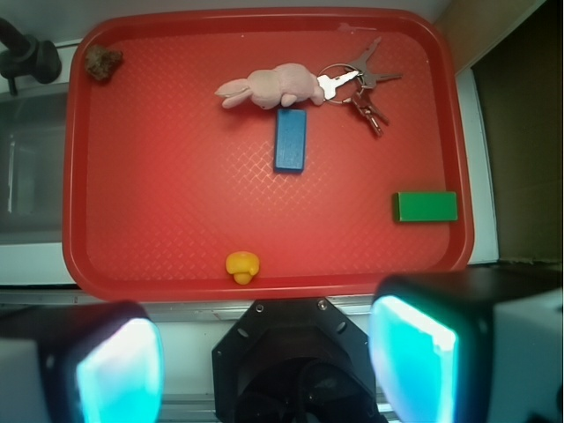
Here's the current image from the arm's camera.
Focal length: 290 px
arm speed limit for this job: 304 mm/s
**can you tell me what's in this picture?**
it's a view down at a red tray with a pink toy, a bunch of keys, a blue block, a green block, a small yellow object and a brownish lump on it, with the gripper at the bottom edge.

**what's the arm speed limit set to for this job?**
the arm speed limit is 304 mm/s.

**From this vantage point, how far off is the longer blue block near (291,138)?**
Maybe 28.8 centimetres.

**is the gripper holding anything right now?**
no, the gripper is open and isn't holding anything.

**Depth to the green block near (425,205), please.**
That's 28.3 centimetres.

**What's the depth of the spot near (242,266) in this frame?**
27.4 centimetres or so.

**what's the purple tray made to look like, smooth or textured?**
the tray is actually red, and its surface looks textured.

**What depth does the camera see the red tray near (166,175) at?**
The camera is 29.7 centimetres from the red tray near (166,175).

